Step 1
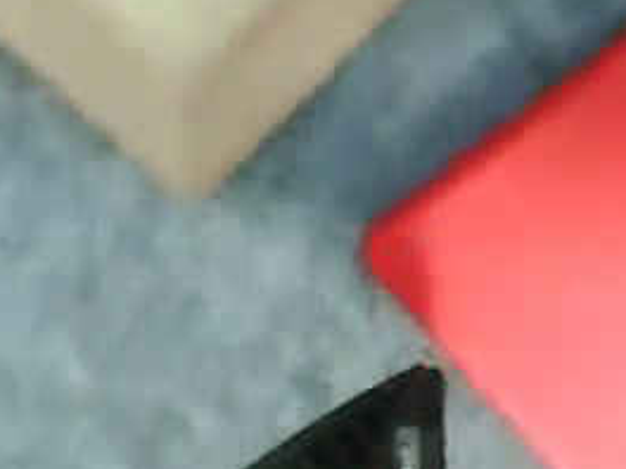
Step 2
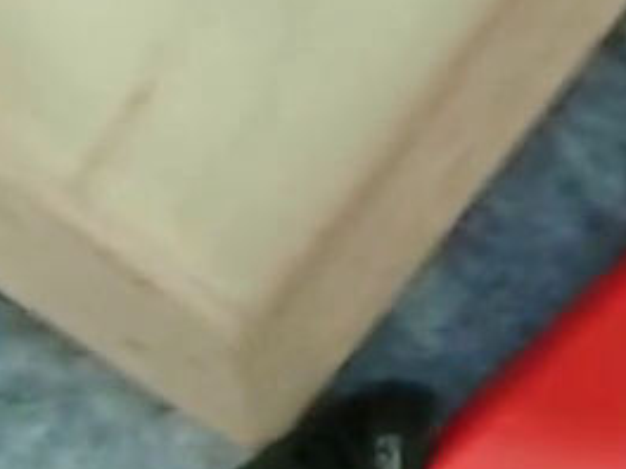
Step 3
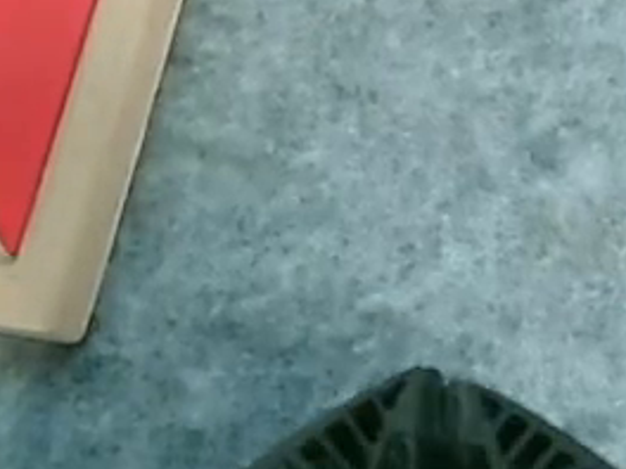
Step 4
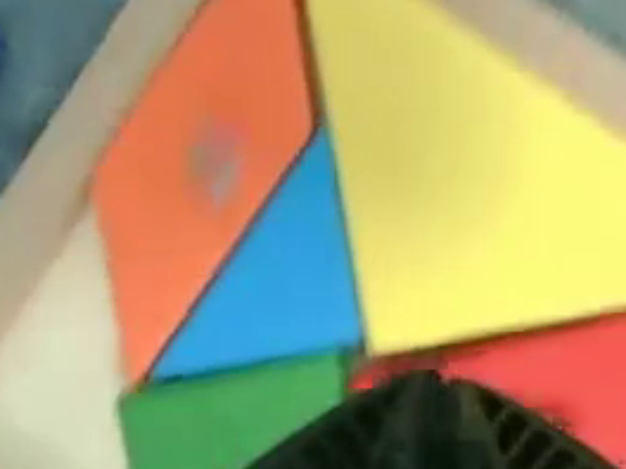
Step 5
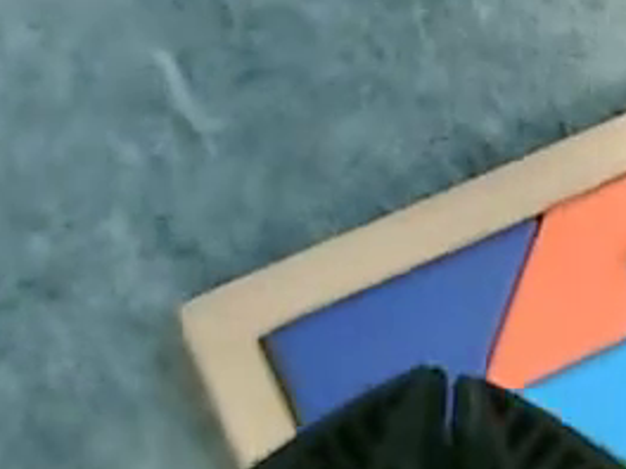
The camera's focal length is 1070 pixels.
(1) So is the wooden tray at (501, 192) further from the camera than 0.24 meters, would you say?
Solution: no
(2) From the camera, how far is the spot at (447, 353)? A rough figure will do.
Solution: 0.18 meters
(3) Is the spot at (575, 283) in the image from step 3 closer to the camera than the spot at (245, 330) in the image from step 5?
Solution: yes
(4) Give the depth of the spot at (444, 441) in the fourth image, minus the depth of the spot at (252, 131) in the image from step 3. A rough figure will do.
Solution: -0.06 meters
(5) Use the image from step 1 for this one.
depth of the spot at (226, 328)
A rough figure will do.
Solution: 0.14 meters
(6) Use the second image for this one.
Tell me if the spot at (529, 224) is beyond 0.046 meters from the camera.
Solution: yes
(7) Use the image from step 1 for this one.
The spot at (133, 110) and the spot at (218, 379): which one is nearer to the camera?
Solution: the spot at (133, 110)
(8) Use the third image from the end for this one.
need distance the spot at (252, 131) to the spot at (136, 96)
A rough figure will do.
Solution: 0.02 meters
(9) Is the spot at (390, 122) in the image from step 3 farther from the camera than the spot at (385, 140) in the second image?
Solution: yes
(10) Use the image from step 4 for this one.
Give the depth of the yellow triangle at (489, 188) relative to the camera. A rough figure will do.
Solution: 0.16 meters
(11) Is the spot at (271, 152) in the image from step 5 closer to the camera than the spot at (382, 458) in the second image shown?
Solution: no
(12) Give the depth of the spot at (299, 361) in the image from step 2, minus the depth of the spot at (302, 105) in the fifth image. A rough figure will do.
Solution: -0.08 meters
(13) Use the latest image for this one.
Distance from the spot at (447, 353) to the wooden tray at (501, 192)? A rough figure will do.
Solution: 0.03 meters
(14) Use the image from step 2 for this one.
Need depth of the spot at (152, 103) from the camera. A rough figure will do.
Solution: 0.11 meters
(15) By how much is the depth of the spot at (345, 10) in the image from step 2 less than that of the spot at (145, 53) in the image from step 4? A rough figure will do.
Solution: 0.07 meters
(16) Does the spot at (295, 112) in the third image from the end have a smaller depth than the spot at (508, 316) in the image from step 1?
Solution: no
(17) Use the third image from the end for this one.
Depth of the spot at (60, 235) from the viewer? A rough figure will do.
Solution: 0.17 meters
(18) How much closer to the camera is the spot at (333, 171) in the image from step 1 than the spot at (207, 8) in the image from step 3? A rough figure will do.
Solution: 0.05 meters
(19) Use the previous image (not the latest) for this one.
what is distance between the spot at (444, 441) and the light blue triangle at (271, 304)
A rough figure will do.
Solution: 0.06 meters
